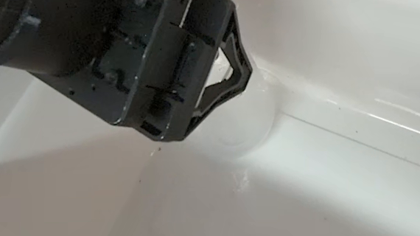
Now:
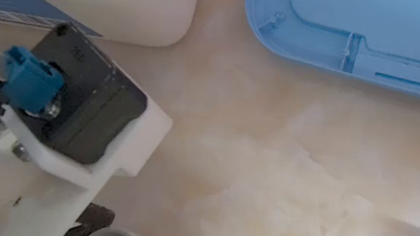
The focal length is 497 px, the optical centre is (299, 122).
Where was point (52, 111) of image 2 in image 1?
moved
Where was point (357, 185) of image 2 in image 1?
out of view
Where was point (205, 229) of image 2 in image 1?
out of view
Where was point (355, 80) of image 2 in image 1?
out of view
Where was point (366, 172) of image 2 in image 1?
out of view
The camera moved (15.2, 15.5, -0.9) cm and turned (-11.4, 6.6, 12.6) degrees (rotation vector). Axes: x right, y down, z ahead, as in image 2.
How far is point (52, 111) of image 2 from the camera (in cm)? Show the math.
Same point in image 1: it moved, so can't triangulate
Depth by eye ≈ 15.0 cm
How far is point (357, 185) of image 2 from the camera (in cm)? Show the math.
Same point in image 1: out of view, so can't triangulate
Depth by eye ≈ 27.7 cm
